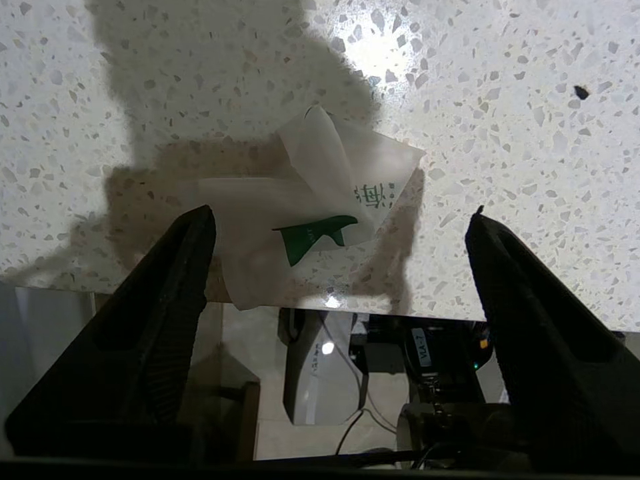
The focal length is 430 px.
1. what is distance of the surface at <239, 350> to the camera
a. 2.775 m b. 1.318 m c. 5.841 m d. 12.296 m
b.
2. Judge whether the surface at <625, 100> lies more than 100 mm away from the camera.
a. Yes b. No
a.
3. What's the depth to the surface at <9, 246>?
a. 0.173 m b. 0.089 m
a.
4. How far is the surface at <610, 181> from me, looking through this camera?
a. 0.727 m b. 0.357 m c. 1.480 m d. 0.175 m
d.
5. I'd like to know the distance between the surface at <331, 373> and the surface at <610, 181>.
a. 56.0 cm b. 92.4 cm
b.
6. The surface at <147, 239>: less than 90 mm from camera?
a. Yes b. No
b.
